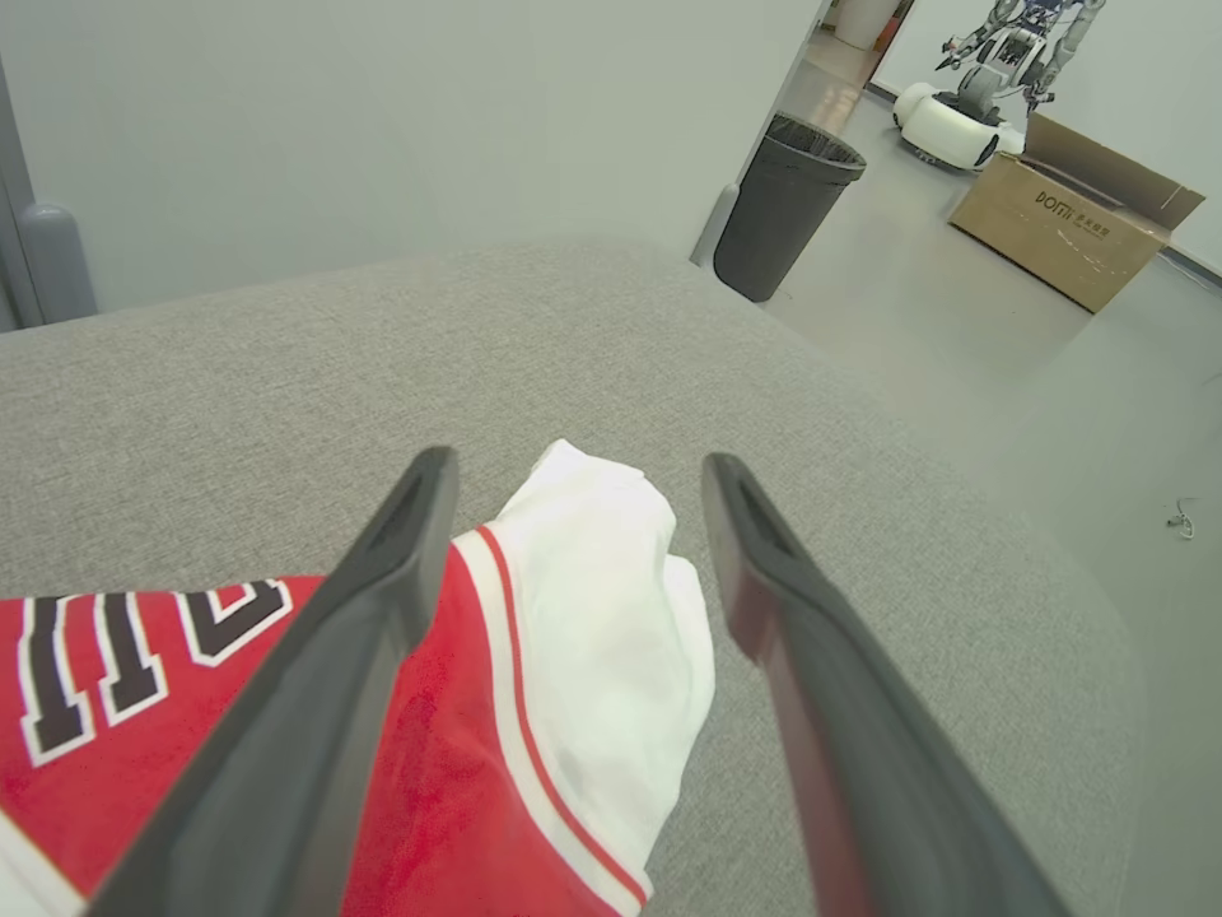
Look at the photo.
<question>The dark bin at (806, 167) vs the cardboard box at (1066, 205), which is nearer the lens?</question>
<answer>The dark bin.</answer>
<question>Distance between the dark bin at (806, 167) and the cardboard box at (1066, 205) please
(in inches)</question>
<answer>57 inches.</answer>
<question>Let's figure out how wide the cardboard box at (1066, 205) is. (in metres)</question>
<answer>0.57 metres.</answer>
